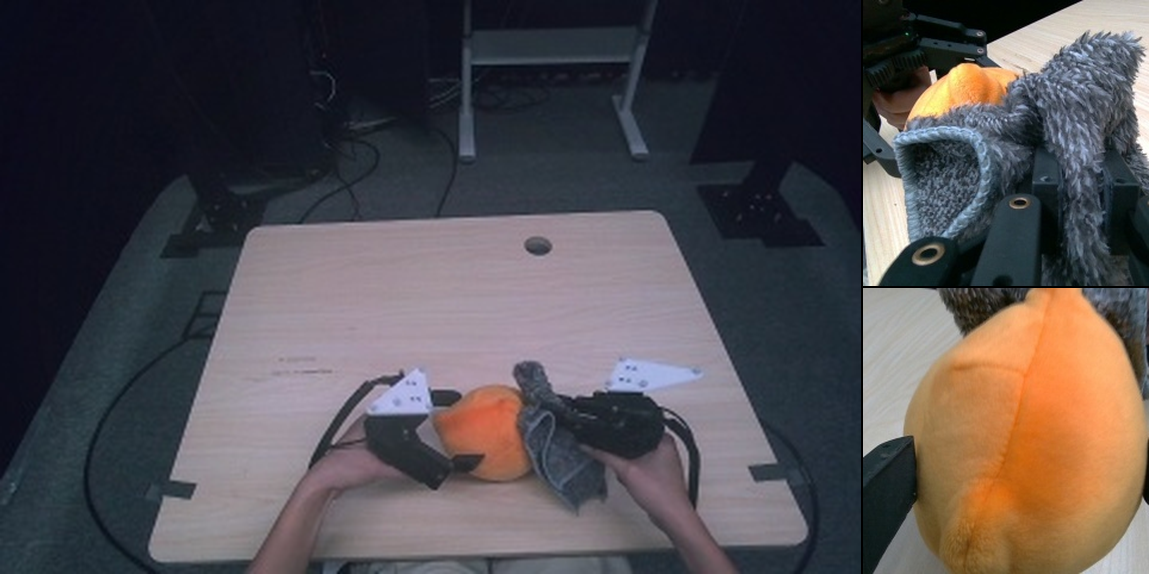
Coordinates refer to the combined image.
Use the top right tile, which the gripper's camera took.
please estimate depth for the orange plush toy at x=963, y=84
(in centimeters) 11.7 centimeters
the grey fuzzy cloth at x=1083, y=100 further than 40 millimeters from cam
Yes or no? Yes
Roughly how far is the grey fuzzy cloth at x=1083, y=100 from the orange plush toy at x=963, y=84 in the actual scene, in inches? 2.3 inches
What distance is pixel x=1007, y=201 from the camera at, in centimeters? 6.9 centimeters
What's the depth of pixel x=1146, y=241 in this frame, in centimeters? 5.7 centimeters
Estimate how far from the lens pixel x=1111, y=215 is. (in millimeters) 70 millimeters
